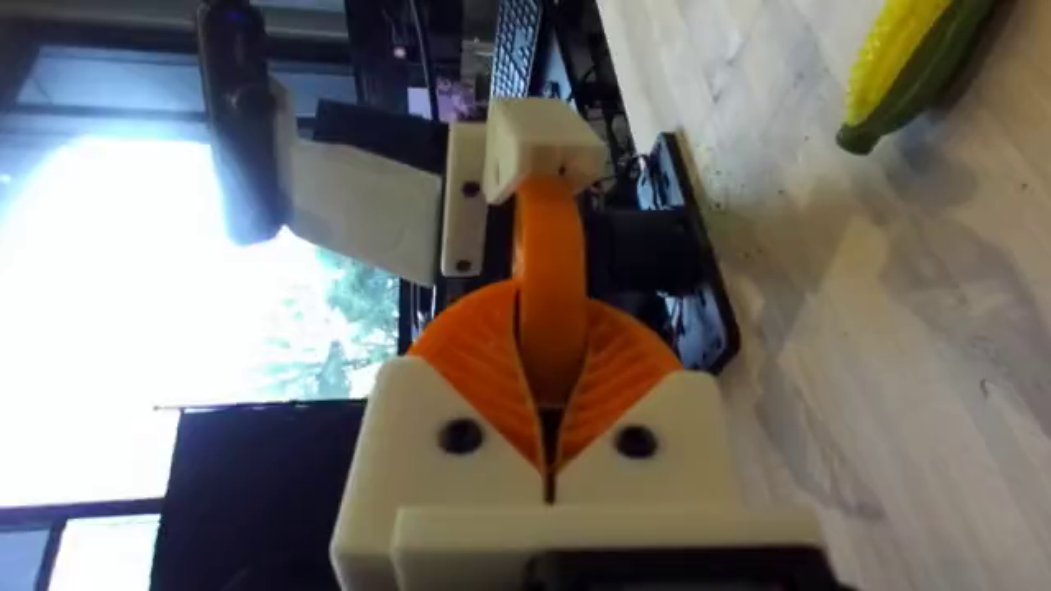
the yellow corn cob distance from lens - 9in
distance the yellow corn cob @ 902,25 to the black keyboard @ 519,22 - 27in
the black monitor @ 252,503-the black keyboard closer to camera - The black keyboard
